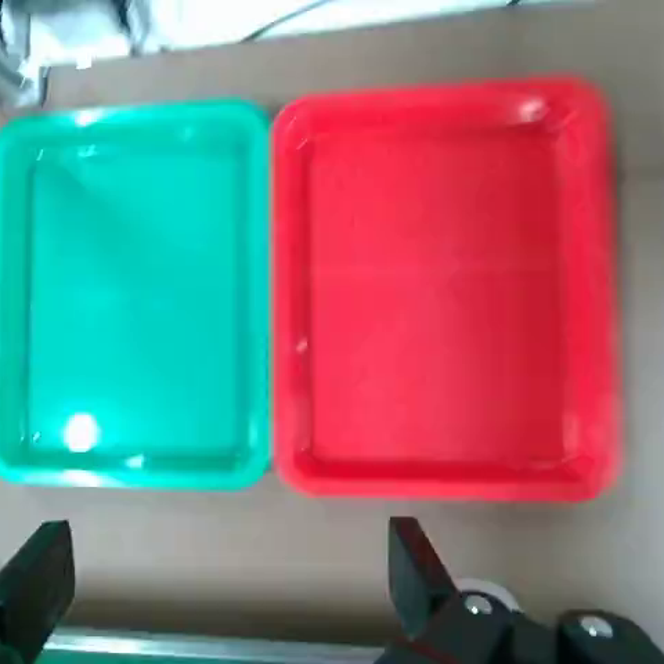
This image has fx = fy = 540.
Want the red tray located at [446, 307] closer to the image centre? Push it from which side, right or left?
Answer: right
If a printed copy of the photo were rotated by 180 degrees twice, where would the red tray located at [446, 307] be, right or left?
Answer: right
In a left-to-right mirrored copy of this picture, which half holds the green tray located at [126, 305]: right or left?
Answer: right
